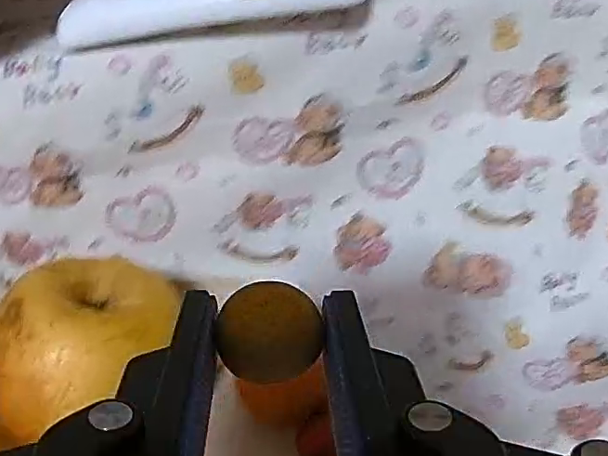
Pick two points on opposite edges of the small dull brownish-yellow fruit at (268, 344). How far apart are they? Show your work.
True size ≈ 2.2 cm
Edge pixels: (268, 281), (268, 384)
Size in the image = 384 − 281 = 103 px
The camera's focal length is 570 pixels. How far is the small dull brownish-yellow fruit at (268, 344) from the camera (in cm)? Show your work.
Depth = focal length × true size / size in the image = 570 × 2.2 / 103 = 12.2 cm
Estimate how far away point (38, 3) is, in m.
0.313
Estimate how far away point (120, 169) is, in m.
0.273
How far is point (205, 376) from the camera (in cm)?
10.1
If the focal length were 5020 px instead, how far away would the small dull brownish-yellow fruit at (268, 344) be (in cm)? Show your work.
Depth = focal length × true size / size in the image = 5020 × 2.2 / 103 = 107.2 cm
